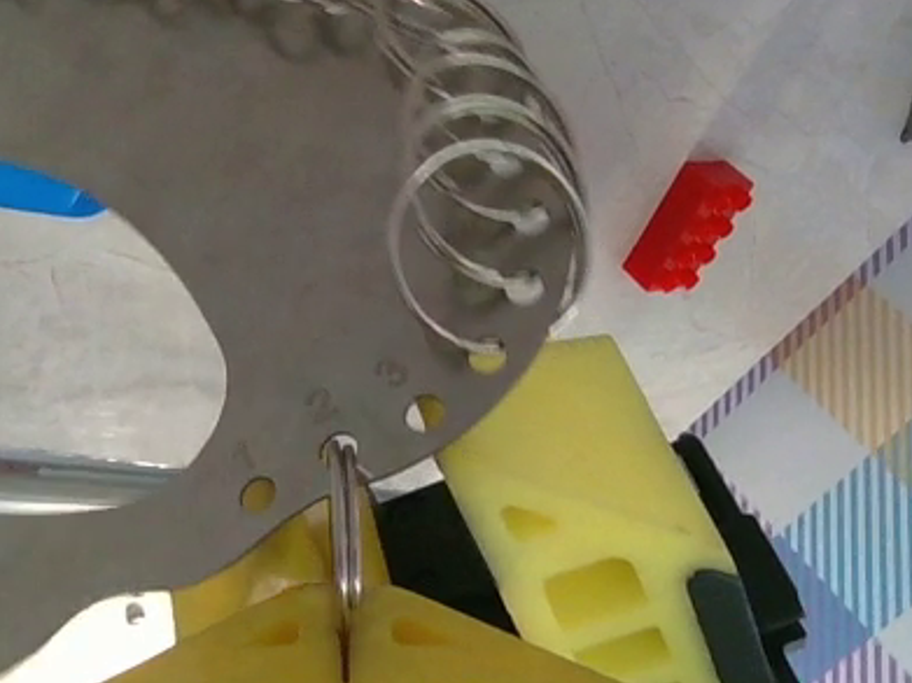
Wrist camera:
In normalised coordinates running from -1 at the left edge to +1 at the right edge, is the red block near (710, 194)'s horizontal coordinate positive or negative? positive
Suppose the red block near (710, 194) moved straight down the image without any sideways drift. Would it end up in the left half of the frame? no
